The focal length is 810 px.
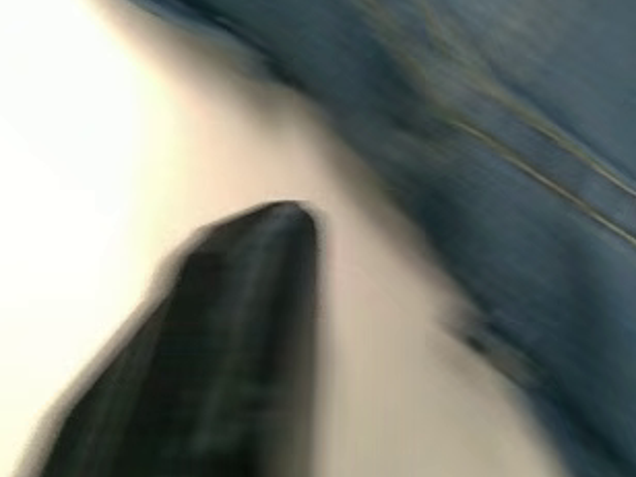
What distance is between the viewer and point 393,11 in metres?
0.128

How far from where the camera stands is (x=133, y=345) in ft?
0.248

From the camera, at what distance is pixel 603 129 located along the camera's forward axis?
122 mm

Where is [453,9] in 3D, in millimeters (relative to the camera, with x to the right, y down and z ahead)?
(22, -37, 127)

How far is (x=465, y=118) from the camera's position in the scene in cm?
12.5

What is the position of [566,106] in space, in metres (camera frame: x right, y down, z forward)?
(0.039, -0.021, 0.123)

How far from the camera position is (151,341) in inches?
2.91

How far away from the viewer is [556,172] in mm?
122

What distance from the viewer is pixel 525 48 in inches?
4.96

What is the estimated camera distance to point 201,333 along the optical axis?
7.1 centimetres

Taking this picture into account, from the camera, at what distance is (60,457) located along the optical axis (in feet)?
0.229

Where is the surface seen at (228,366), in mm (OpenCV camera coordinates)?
(-7, 10, 66)
